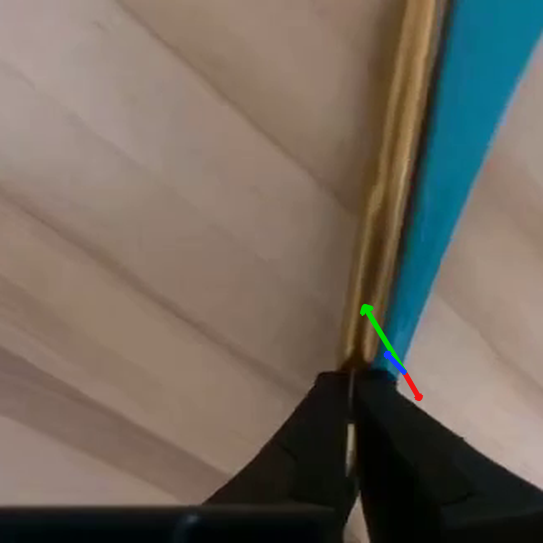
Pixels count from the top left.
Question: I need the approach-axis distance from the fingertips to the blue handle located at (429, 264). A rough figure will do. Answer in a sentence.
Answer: Projected onto the approach axis, the distance from the fingertips to the blue handle located at (429, 264) comes to 8 mm.

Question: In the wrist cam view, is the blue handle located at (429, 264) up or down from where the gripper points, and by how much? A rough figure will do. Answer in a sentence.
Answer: In gripper coordinates, the vertical delta from the gripper's pointing axis to the blue handle located at (429, 264) is 25 mm up.

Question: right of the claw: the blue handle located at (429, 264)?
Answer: Yes.

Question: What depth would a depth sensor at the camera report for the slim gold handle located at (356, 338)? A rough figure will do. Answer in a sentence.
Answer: The estimated depth of the slim gold handle located at (356, 338) from the camera is 113 mm.

